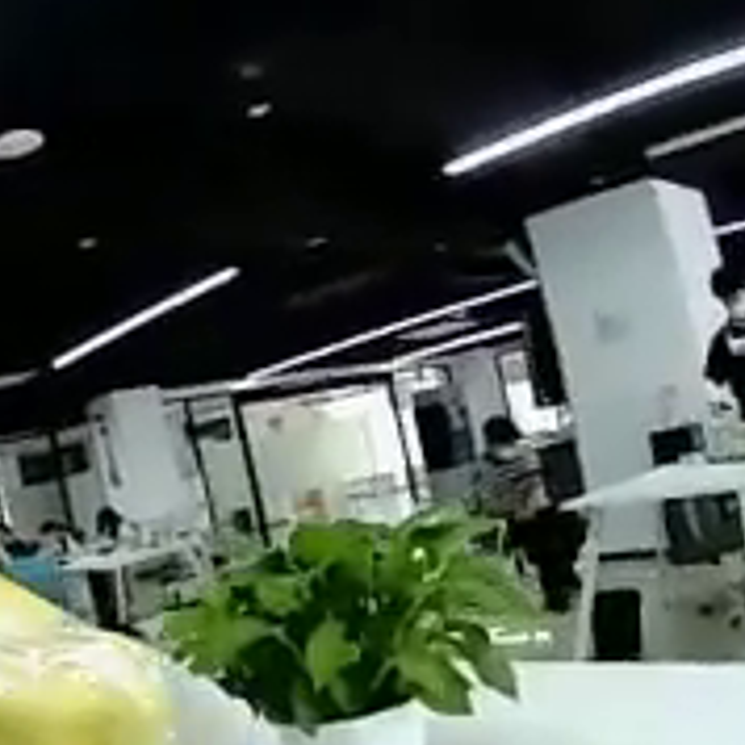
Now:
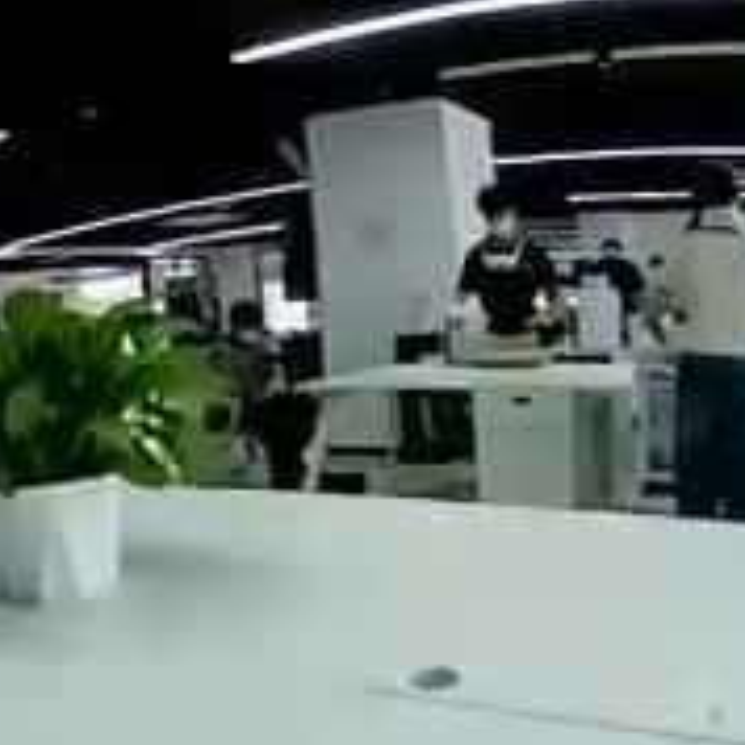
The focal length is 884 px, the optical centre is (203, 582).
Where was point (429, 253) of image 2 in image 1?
[668, 340]
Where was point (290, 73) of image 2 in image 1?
[503, 177]
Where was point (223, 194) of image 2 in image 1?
[457, 302]
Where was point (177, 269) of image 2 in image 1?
[421, 381]
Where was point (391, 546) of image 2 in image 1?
[695, 734]
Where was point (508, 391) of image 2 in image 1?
out of view
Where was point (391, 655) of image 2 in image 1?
out of view
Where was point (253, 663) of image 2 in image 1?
out of view
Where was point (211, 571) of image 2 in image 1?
out of view
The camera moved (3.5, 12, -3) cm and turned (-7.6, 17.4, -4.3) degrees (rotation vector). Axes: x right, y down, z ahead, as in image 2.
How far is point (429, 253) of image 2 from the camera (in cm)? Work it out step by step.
In image 1: (668, 340)
Lens distortion: too large to triangulate
Estimated depth ≈ 539.9 cm
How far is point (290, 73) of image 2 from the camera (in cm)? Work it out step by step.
In image 1: (503, 177)
Lens distortion: too large to triangulate
Estimated depth ≈ 493.4 cm
